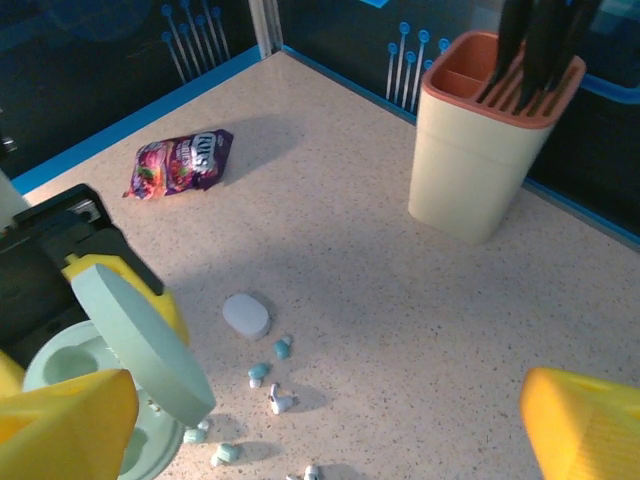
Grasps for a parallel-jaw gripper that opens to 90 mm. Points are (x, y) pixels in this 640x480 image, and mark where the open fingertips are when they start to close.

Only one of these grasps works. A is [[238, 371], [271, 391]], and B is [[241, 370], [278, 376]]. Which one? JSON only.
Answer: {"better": "B", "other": "blocked"}

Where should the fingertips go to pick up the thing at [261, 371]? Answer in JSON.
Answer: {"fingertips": [[230, 382], [287, 367]]}

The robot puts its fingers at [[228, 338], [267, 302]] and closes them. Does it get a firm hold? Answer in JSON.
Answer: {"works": true}

